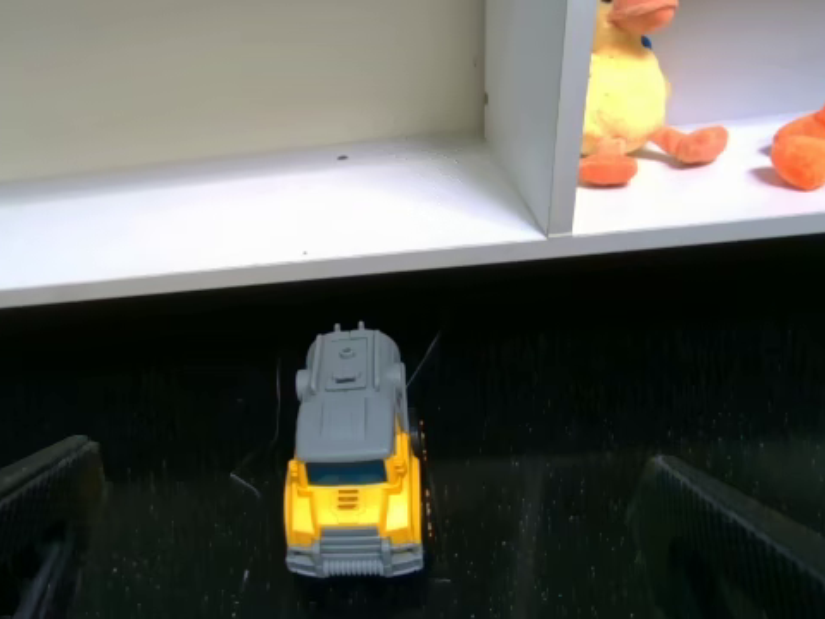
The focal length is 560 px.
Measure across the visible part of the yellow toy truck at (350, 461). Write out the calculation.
Real size: about 10.9 cm
Edge pixels: (346, 333), (355, 575)
Apparent size = sqrt((355 - 346)^2 + (575 - 333)^2) = 242 px
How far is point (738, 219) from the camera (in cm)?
28.6
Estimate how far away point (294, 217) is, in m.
0.35
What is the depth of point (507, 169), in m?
0.37
